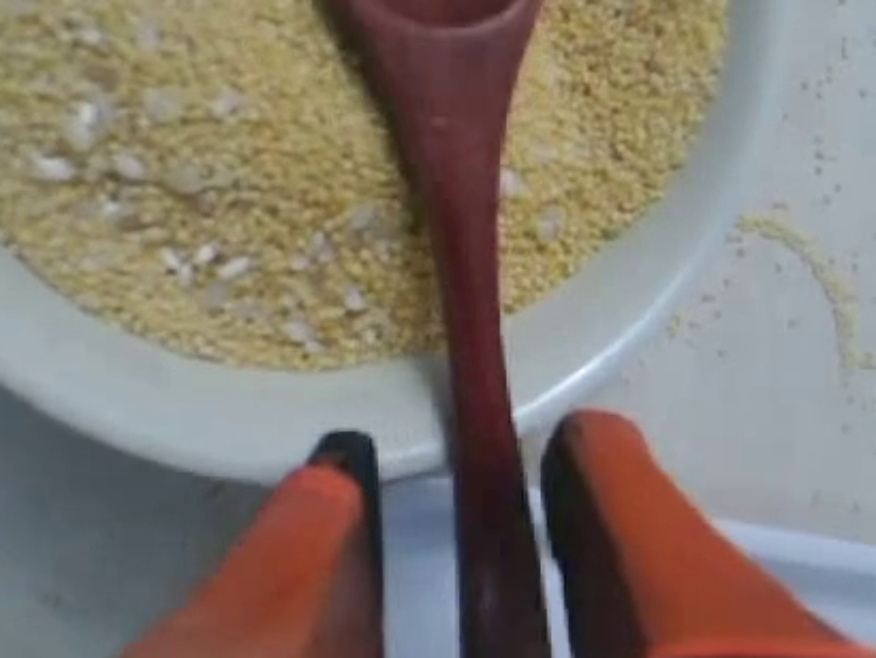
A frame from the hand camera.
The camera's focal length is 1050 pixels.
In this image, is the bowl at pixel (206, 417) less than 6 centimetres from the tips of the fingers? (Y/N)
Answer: Y.
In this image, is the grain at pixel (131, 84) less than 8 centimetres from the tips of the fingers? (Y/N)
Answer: Y.
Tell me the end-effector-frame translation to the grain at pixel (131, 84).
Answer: 4.1 centimetres to the left, 4.5 centimetres up, 2.5 centimetres forward.
